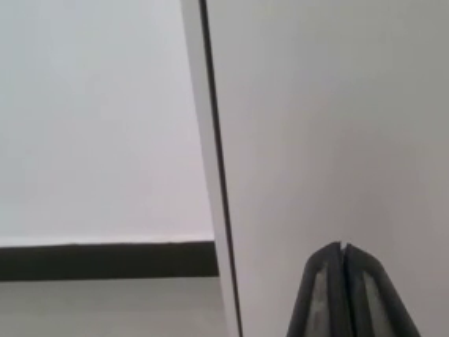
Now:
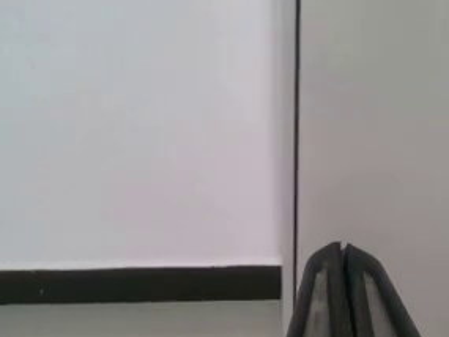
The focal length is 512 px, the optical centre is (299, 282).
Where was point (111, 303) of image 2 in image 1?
[57, 281]
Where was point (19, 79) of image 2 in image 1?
out of view
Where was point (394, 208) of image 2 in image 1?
[344, 210]
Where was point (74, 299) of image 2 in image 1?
[15, 279]
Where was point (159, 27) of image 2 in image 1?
out of view
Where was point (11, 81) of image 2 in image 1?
out of view
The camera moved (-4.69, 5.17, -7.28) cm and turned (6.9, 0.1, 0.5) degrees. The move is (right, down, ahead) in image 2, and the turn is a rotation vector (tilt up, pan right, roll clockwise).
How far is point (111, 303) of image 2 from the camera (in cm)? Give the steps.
In image 1: (57, 281)
Lens distortion: small
With the camera's turn undone = (57, 281) rotated by (-6.9, -0.1, -0.5) degrees = (54, 345)
Parallax in x = 54 - 111 = -57 px
Pixels from centre = 54 - 299 = -245 px
Depth = (focal length · move right - pixels from centre · move ahead) / parallax = (512 · (-4.69) - (-245) · (-7.28)) / (-57) = (-2401.28 - 1783.6) / (-57) = -4184.88 / (-57) = 73.4 cm
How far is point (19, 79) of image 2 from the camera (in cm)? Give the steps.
In image 1: out of view, so can't triangulate
Depth ≈ 54.7 cm
